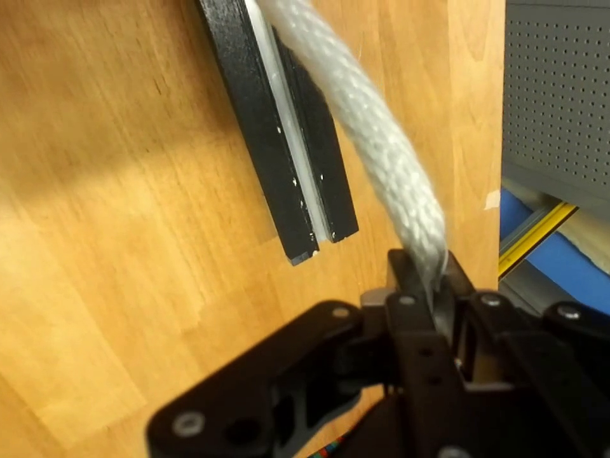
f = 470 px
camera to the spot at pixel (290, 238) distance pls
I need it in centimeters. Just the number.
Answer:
38.3
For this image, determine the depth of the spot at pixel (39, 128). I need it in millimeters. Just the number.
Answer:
329
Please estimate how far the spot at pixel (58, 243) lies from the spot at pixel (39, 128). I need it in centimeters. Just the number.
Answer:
8.8
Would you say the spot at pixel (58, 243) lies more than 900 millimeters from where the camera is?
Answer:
No
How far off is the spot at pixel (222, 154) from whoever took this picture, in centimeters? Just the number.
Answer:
39.0
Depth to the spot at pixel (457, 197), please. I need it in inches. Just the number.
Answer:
20.9
